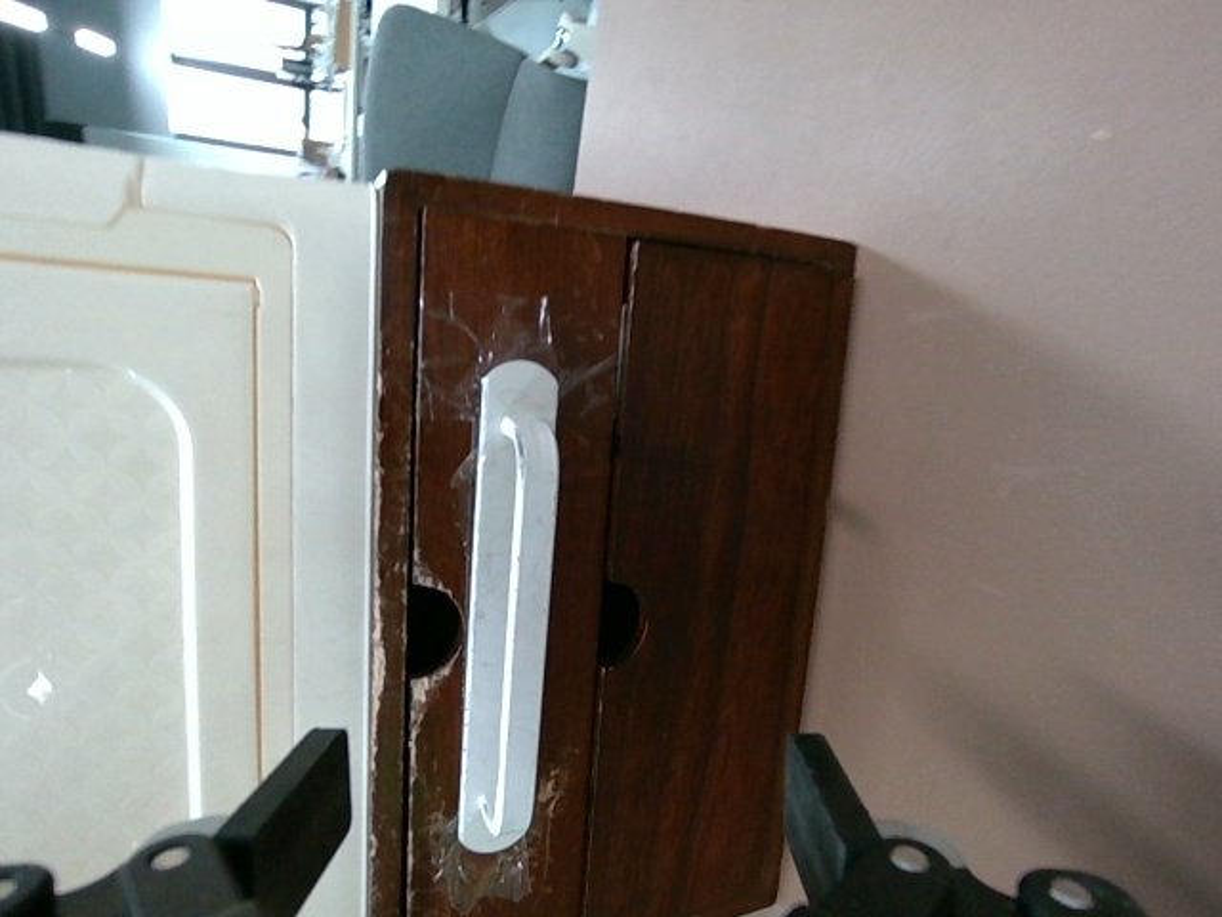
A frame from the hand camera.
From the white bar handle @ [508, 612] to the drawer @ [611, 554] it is 6.2 centimeters.
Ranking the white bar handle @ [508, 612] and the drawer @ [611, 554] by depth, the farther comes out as the drawer.
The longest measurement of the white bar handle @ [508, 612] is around 20.9 centimeters.
